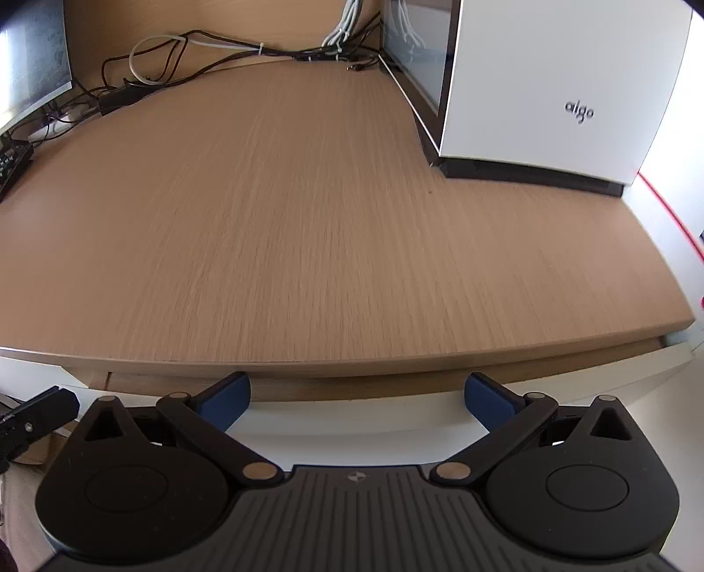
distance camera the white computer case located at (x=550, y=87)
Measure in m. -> 0.16
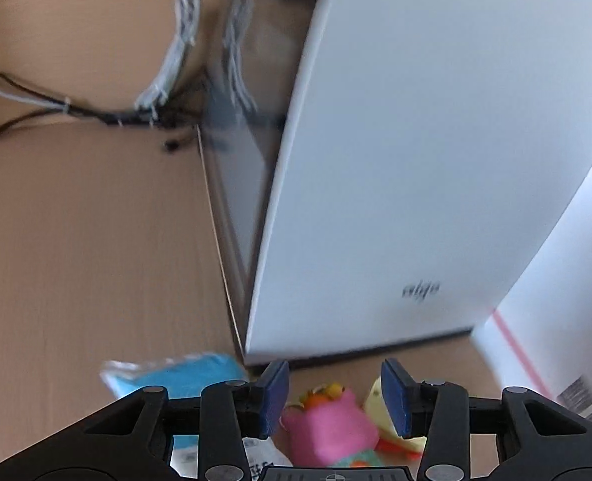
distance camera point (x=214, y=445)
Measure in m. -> 0.06
